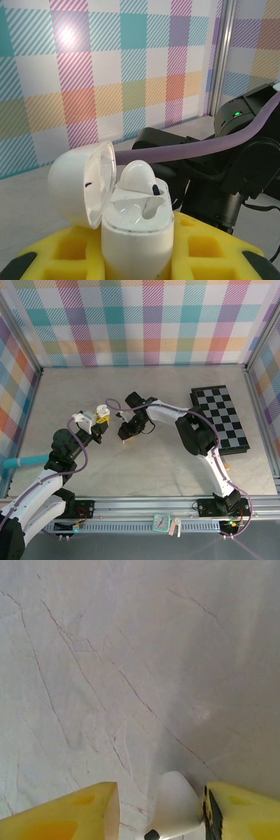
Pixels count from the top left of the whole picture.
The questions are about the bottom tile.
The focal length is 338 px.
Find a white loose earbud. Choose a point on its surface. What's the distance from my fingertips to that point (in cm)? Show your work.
Where the fingertips would meet: at (161, 800), depth ≈ 9.3 cm
White loose earbud: at (175, 802), depth ≈ 9.2 cm
Ahead = object depth − fingertip depth = 9.2 − 9.3 = -0.1 cm
Right of the fingertips ≈ 0.4 cm
Down from the fingertips ≈ 0.1 cm
Total distance = √(ahead² + right² + down²) = √((-0.1)² + 0.4² + 0.1²) = 0.4 cm
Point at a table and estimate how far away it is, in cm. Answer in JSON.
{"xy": [143, 595], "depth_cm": 9.7}
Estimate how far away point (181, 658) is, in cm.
9.3
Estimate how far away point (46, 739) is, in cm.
13.8
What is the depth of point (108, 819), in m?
0.078
